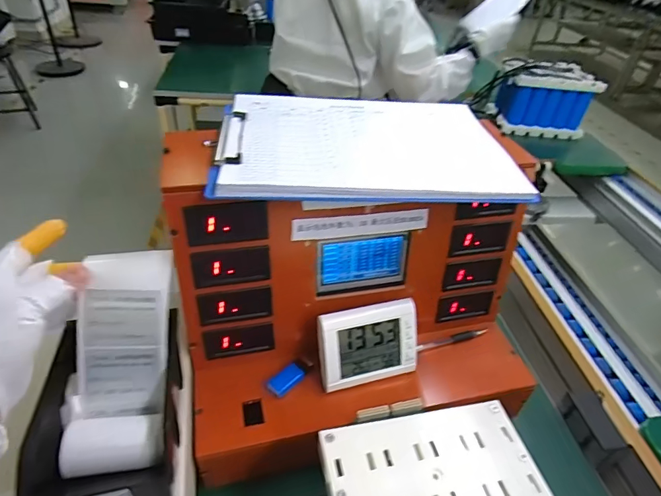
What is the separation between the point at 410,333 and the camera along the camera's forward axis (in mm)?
497

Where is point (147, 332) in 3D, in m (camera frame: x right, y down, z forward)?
(-0.162, 0.075, 0.383)

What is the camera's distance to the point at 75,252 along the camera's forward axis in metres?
1.863

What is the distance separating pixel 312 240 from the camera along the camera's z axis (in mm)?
458

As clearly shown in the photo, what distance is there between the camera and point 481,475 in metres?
0.355

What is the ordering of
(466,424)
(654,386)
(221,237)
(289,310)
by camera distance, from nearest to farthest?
(466,424), (221,237), (289,310), (654,386)

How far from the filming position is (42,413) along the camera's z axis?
34.1 cm

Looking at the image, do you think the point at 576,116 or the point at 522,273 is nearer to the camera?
the point at 522,273

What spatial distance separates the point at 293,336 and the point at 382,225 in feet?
0.542

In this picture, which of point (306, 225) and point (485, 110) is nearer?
point (306, 225)

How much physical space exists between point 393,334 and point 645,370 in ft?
3.239

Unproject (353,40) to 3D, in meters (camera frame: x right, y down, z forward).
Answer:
(0.057, -0.508, 1.055)

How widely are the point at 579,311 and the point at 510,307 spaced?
2.229ft

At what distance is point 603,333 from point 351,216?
110.6 centimetres

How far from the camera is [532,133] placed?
123.7cm

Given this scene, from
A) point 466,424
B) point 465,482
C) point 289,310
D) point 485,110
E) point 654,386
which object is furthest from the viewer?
point 485,110

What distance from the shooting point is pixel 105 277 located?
1.212ft

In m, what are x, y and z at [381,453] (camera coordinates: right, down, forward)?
(0.043, 0.174, 0.366)

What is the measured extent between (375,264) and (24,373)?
1.116 ft

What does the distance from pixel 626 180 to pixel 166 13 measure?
179.0 centimetres

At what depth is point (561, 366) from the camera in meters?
0.657

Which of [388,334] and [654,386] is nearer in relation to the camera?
[388,334]

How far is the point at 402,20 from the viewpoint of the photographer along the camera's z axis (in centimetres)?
101.8
